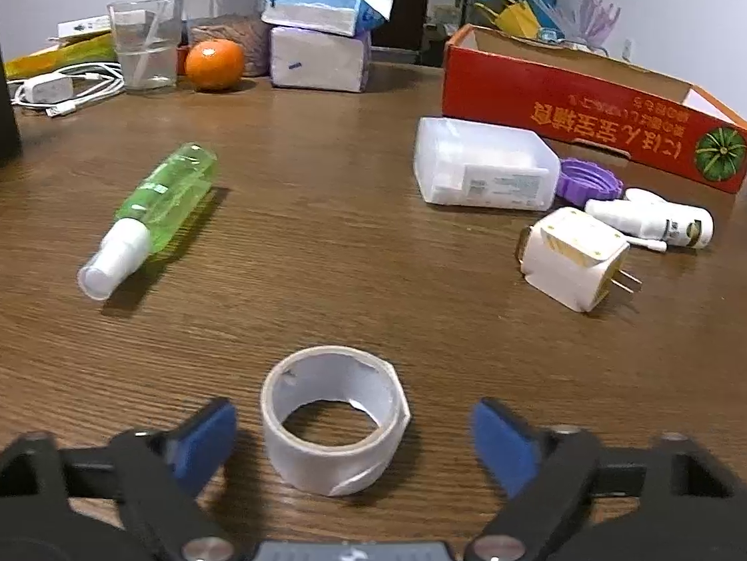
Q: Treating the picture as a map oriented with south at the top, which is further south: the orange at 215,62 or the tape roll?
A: the orange
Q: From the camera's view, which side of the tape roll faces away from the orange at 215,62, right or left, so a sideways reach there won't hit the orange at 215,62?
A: right
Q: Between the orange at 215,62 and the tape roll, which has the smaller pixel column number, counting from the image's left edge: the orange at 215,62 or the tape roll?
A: the orange
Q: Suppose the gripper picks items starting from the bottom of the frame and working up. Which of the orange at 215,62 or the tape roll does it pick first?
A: the tape roll
